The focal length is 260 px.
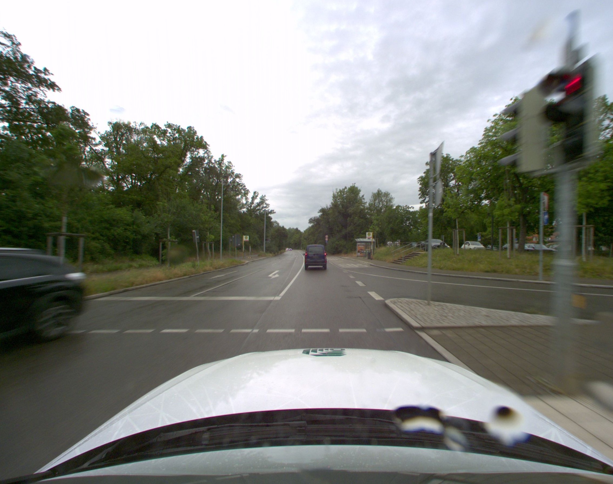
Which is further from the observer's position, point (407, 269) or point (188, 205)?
point (188, 205)

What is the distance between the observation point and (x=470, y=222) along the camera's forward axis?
202 feet

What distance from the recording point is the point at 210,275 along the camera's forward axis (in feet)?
51.5

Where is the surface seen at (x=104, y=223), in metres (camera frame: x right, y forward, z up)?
(-14.10, 19.21, 1.25)

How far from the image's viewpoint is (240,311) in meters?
6.46

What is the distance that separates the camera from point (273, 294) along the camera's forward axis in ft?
28.6

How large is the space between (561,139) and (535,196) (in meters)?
20.4

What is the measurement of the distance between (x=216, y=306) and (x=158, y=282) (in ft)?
21.6

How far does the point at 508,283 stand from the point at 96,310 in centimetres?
1307

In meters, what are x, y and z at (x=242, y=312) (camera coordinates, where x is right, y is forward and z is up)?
(-1.53, 6.38, -1.68)

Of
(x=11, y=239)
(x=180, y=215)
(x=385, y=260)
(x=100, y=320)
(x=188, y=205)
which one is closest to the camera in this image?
(x=100, y=320)

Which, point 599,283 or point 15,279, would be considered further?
point 599,283

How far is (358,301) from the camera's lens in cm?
732

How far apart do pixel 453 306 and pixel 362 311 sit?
6.97 ft

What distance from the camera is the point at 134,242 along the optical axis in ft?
75.3

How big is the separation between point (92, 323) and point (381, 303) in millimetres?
6502

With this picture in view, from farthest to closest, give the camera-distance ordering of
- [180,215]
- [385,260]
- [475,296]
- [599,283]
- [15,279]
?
[180,215] > [385,260] > [599,283] > [475,296] > [15,279]

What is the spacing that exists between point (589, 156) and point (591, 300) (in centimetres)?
664

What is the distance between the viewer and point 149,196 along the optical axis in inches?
1193

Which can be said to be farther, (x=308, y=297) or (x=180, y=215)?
(x=180, y=215)

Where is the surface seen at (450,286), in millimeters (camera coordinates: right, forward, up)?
(5498, 9582, -1674)

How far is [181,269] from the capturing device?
48.9ft

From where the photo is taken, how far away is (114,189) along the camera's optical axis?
1152 inches
